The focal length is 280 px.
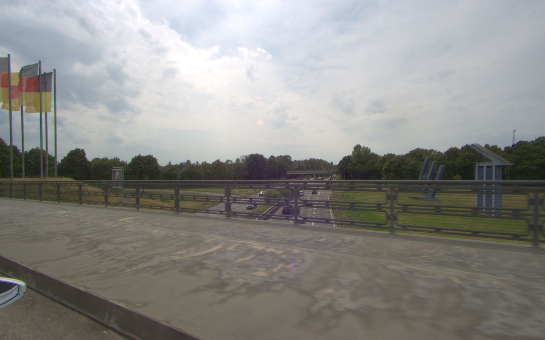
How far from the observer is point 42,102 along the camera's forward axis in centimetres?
4800

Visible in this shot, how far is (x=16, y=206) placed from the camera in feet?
40.6

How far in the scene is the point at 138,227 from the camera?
7.02m

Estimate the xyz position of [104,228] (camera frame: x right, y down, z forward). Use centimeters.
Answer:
(-420, 129, 694)

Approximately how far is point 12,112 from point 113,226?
52.2 m

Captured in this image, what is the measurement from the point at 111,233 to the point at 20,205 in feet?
32.1

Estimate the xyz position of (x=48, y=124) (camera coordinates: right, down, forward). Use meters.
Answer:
(-41.24, -8.97, 51.21)

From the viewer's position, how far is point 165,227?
699 cm

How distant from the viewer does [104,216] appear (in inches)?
349

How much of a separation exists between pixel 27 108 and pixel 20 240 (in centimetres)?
5899

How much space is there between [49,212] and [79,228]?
4.15m

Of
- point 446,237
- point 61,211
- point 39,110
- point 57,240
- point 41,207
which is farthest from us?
point 39,110

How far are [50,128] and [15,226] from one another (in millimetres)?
55726

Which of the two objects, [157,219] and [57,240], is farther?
[157,219]

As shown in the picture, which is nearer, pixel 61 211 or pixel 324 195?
pixel 324 195

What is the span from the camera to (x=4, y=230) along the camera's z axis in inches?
276

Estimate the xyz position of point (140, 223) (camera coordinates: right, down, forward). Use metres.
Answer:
(-3.55, 1.26, 7.49)

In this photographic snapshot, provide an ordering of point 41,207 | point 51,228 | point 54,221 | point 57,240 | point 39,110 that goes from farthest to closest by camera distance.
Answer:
point 39,110
point 41,207
point 54,221
point 51,228
point 57,240

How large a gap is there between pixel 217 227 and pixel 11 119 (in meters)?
54.2

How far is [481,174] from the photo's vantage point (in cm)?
5891

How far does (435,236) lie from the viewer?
37905 millimetres

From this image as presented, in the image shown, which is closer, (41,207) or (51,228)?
(51,228)

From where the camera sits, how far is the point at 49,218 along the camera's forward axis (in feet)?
28.4
